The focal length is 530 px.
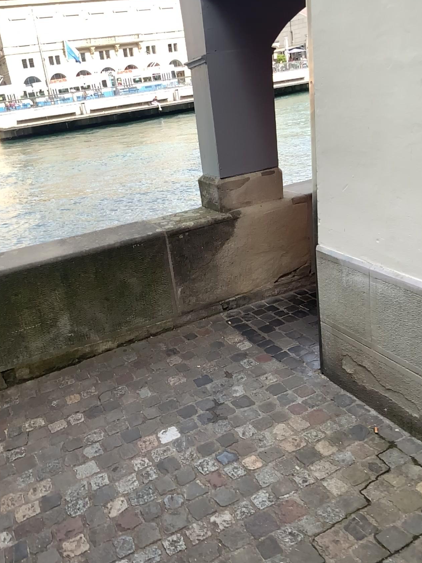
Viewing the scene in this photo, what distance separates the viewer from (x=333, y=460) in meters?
2.20

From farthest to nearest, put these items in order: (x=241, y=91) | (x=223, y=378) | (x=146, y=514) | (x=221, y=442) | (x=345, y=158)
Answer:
(x=241, y=91)
(x=223, y=378)
(x=221, y=442)
(x=345, y=158)
(x=146, y=514)

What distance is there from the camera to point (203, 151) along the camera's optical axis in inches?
137

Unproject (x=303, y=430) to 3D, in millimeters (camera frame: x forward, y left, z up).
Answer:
(2412, -417, -674)

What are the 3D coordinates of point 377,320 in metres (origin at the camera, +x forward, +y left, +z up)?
(2.23, -0.70, -0.16)

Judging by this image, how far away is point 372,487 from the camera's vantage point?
2.03m

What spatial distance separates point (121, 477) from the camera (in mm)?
2280

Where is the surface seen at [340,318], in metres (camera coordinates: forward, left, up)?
(2.49, -0.61, -0.17)

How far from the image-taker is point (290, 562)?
5.83 ft

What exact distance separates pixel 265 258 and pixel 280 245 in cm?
14

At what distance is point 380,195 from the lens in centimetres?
208

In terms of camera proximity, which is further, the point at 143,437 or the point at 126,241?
the point at 126,241

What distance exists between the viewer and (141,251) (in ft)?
11.0

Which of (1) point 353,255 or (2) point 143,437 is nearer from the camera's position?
(1) point 353,255

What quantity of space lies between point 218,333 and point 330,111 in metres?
1.66

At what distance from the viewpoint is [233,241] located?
11.9ft

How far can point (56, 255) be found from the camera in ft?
10.4

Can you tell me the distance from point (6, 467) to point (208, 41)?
2.64 m

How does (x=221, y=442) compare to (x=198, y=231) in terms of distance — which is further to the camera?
(x=198, y=231)

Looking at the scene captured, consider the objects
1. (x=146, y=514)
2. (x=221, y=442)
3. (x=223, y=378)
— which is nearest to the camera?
(x=146, y=514)

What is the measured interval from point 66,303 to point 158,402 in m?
0.90

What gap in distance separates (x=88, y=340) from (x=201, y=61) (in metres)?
1.89

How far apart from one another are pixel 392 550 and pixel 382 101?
1.55m
